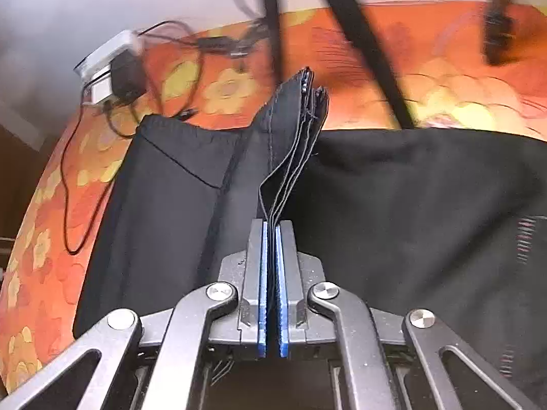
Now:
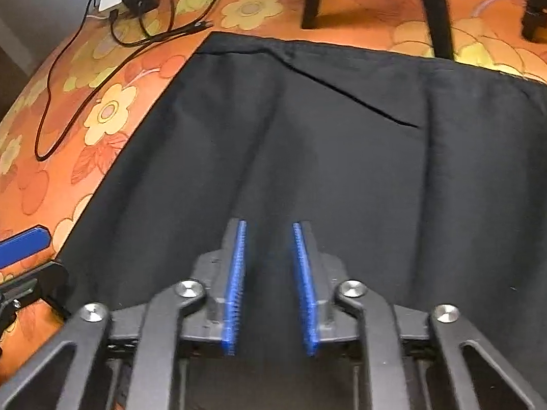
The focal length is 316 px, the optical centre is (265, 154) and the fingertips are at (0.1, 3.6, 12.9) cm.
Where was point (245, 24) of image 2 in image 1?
[227, 108]
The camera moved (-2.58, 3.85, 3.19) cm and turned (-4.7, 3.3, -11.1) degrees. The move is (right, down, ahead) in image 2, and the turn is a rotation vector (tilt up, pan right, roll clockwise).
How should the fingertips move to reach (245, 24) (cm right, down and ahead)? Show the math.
Same point in image 1: (227, 108)
Lens distortion: too large to triangulate
Estimated depth ≈ 26.7 cm
Right of the camera ≈ -1.8 cm
Down from the camera ≈ -11.7 cm
From the fingertips = (right, down, depth) − fingertips = (-1.8, -11.7, 26.7) − (0.1, 3.6, 12.9) = (-1.9, -15.3, 13.8) cm
Between the fingers? no
